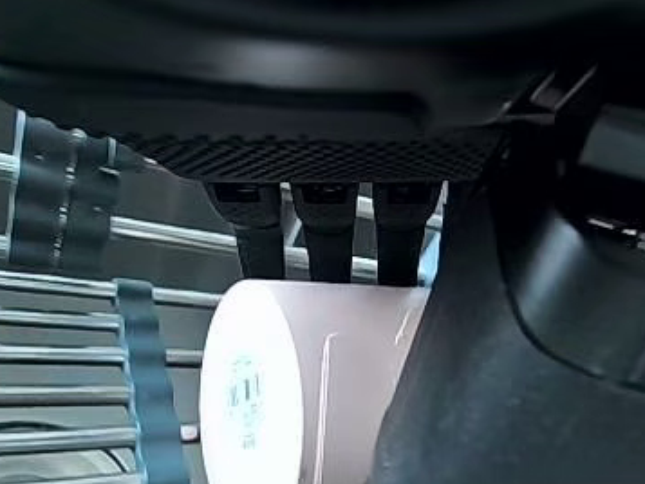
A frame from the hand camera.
Looking through the camera, the point at [288, 418] is about 4.6 inches away.
The actual distance between the point at [288, 418] and the point at [593, 363] is close to 2.8 inches.
From the viewpoint, the point at [299, 428] is farther than the point at [593, 363] by approximately 2.0 inches.
